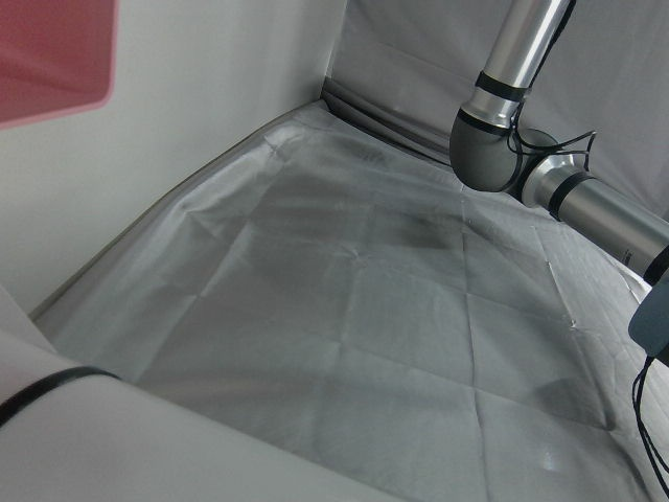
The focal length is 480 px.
Would you say the surface at (294, 119) is behind the surface at (150, 144), depth-wise, from the camera's view? Answer yes or no. yes
Of the surface at (365, 249) and the surface at (544, 203), which sits deeper in the scene? Between the surface at (365, 249) and the surface at (544, 203), the one lying at greater depth is the surface at (544, 203).
camera to the surface at (487, 160) distance pls
I need it in centimeters. The camera depth at the surface at (487, 160) is 84.6 centimetres.
Which is further into the scene, the surface at (338, 313) or the surface at (238, 206)? Comparing the surface at (338, 313) with the surface at (238, 206), the object at greater depth is the surface at (238, 206).
Straight-line distance, the surface at (544, 203) to the surface at (150, 144)? I need it in centimeters. The actual distance between the surface at (544, 203) and the surface at (150, 144) is close to 64.5 centimetres.
